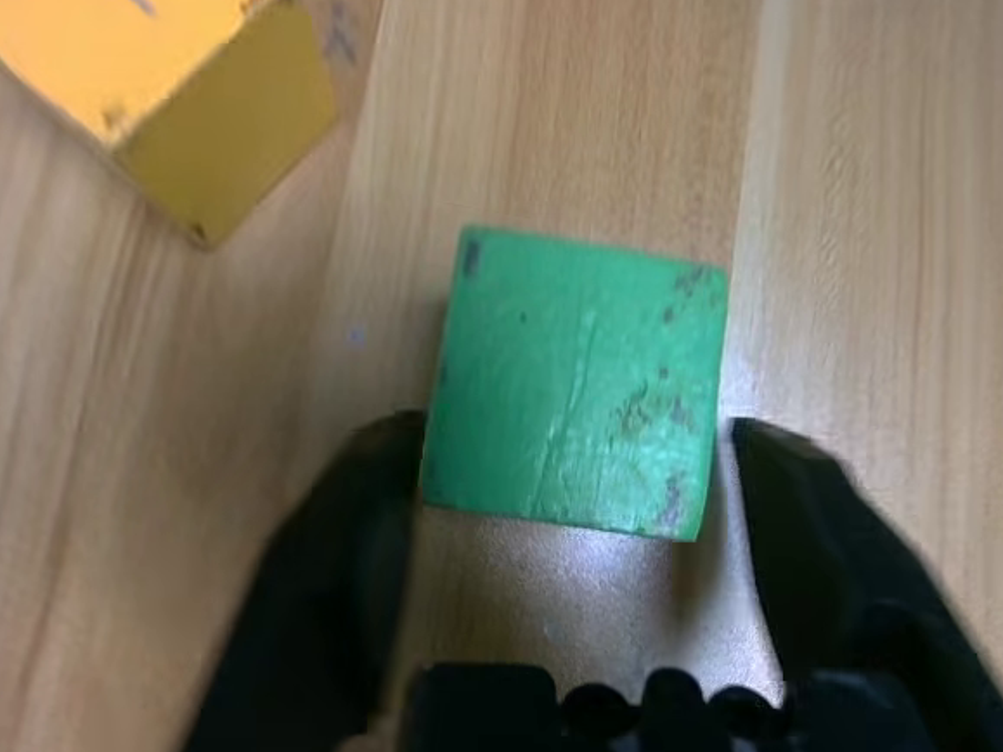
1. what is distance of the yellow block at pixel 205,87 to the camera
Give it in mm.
102 millimetres
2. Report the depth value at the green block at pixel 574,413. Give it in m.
0.091 metres
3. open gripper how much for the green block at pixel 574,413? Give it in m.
0.038 metres
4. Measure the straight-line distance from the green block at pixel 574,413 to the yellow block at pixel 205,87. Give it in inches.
2.9 inches
